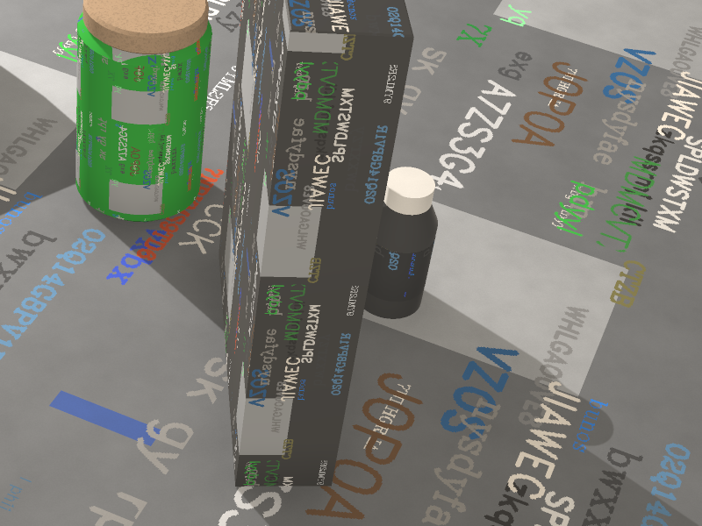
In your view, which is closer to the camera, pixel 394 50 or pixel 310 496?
pixel 394 50

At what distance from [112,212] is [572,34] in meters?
0.45

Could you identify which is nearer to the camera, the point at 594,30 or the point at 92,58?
the point at 92,58

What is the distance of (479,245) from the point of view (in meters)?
1.02

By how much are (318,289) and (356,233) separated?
40mm

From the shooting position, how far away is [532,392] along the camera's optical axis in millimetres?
920

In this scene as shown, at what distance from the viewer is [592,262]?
3.347 ft

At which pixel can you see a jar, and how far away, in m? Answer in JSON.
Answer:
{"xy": [141, 105], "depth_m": 0.922}

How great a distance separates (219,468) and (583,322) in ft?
0.88

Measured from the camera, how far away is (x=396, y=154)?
1082 mm

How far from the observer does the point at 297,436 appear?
32.00 inches

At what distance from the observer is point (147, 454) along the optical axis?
2.773 feet

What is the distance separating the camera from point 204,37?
92.9 cm

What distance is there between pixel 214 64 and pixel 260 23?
386mm

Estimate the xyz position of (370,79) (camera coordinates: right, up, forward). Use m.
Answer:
(0.009, 0.080, 0.661)

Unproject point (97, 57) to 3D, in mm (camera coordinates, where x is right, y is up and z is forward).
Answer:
(-152, 123, 909)

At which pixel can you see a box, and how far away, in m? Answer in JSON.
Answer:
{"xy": [304, 221], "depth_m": 0.712}

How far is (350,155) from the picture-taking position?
688mm

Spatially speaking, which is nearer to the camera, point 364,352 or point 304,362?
point 304,362
